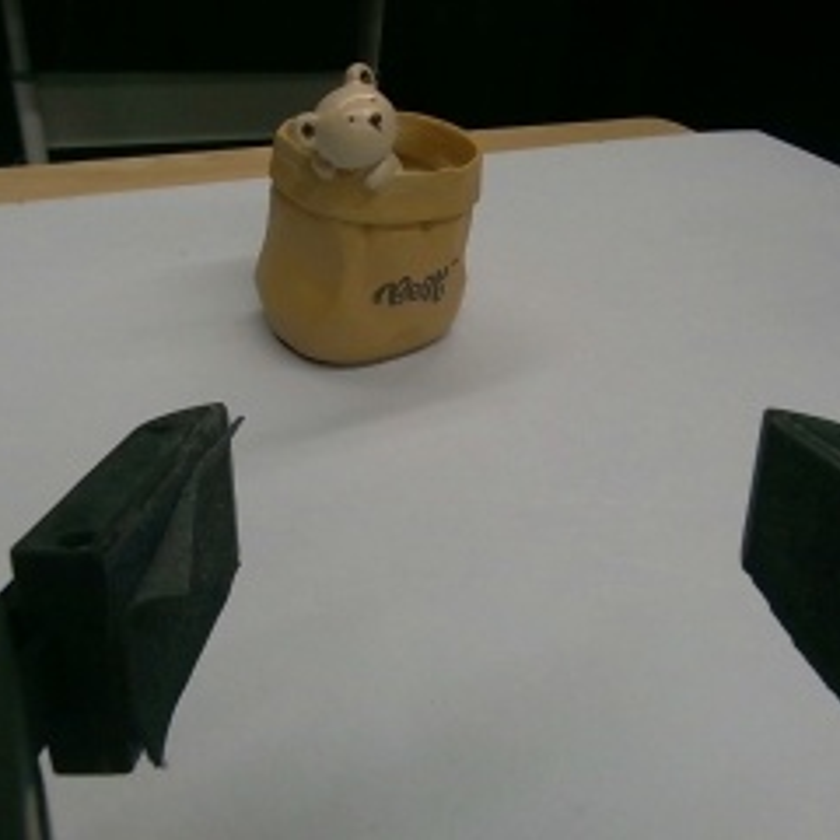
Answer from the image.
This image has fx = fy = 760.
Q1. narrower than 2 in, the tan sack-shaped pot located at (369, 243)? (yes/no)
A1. no

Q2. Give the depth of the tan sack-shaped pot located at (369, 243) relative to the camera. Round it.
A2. 11 in

